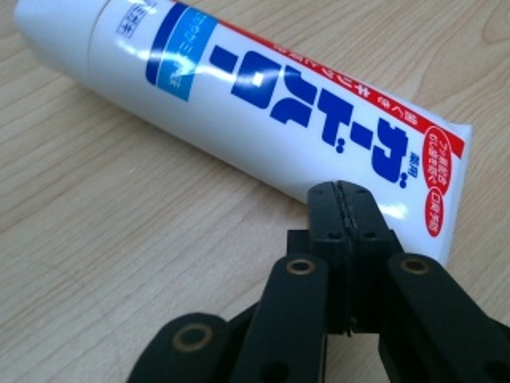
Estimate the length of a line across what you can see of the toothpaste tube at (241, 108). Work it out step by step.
Actual size ≈ 4.0 cm
Edges: (221, 157), (270, 43)
Size in the image = √((270 - 221)² + (157 - 43)²) = 124 px
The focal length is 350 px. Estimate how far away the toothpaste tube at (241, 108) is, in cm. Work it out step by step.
Depth = focal length × actual size / size in the image = 350 × 4.0 / 124 = 11.3 cm
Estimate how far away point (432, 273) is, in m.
0.068
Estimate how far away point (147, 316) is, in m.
0.108
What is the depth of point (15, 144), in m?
0.124
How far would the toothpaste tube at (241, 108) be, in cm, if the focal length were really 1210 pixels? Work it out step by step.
Depth = focal length × actual size / size in the image = 1210 × 4.0 / 124 = 39.0 cm
